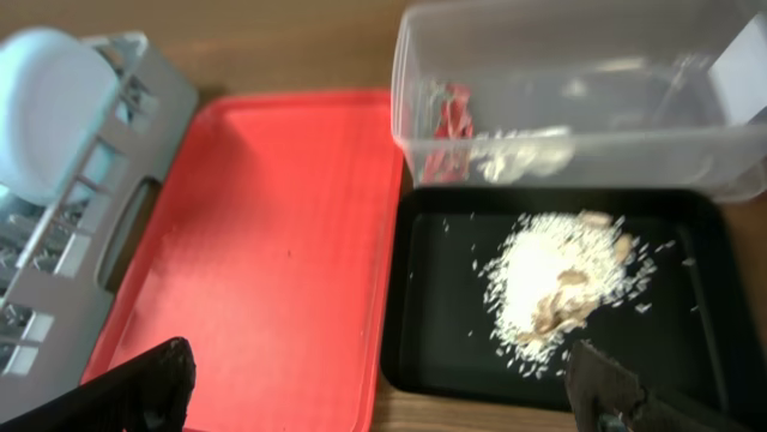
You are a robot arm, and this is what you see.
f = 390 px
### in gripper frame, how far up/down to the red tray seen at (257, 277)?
down: 16.0 centimeters

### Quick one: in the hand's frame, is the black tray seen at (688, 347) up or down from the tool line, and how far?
down: 15.1 centimeters

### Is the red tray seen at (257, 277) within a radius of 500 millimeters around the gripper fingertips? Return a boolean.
true

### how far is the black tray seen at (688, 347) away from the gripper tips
about 33.1 centimeters

